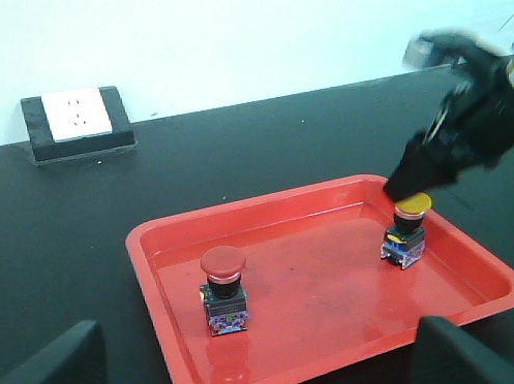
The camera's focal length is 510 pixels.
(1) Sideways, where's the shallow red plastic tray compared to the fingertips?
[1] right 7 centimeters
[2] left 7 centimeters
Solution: 1
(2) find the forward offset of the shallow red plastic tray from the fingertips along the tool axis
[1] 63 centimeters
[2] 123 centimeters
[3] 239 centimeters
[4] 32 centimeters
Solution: 4
